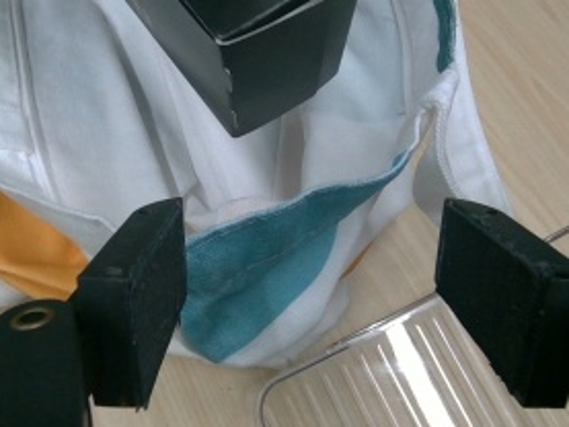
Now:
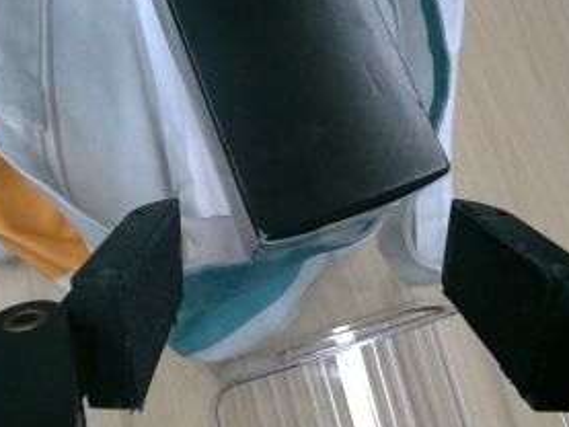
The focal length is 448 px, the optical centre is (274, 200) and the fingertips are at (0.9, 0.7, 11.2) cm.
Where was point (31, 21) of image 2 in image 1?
[6, 53]
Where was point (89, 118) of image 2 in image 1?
[78, 135]
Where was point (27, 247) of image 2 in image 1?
[31, 279]
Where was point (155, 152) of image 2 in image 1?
[152, 155]
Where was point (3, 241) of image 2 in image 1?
[5, 278]
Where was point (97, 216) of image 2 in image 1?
[99, 227]
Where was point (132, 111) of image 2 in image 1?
[122, 120]
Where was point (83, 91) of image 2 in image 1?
[69, 111]
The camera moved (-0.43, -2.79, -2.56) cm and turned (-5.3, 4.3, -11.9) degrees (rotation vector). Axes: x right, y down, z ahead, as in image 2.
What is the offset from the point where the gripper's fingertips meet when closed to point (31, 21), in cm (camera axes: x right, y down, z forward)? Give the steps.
Match in image 1: (6, 53)
Lens distortion: small
With the camera's turn undone = (6, 53) rotated by (5.3, -4.3, 11.9) degrees = (-10, -64)
Shift in y = -64 − 21 = -85 px
Pixels from centre = -64 − 200 = -264 px
Depth = (focal length × move down − pixels from centre × move ahead) / shift = (448 × (-2.79) − (-264) × (-2.56)) / (-85) = (-1249.92 − 675.84) / (-85) = -1925.76 / (-85) = 22.7 cm
Right of the camera ≈ -12.4 cm
Down from the camera ≈ -9.2 cm
From the fingertips = (right, down, depth) − fingertips = (-12.4, -9.2, 22.7) − (0.9, 0.7, 11.2) = (-13.3, -9.9, 11.5) cm
If I closed now, would that point be between the fingertips? no
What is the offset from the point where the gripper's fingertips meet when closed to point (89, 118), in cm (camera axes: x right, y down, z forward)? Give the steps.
Match in image 1: (78, 135)
Lens distortion: small
With the camera's turn undone = (78, 135) rotated by (5.3, -4.3, 11.9) degrees = (55, 44)
Shift in y = 44 − 118 = -74 px
Pixels from centre = 44 − 200 = -156 px
Depth = (focal length × move down − pixels from centre × move ahead) / shift = (448 × (-2.79) − (-156) × (-2.56)) / (-74) = (-1249.92 − 399.36) / (-74) = -1649.28 / (-74) = 22.3 cm
Right of the camera = (x − centre x) × depth / focal length = (89 − 274) × 22.3 / 448 = -9.2 cm
Down from the camera = (y − centre y) × depth / focal length = (118 − 200) × 22.3 / 448 = -4.1 cm
From the fingertips = (right, down, depth) − fingertips = (-9.2, -4.1, 22.3) − (0.9, 0.7, 11.2) = (-10.1, -4.8, 11.1) cm
If I closed now, would that point be between the fingertips? no
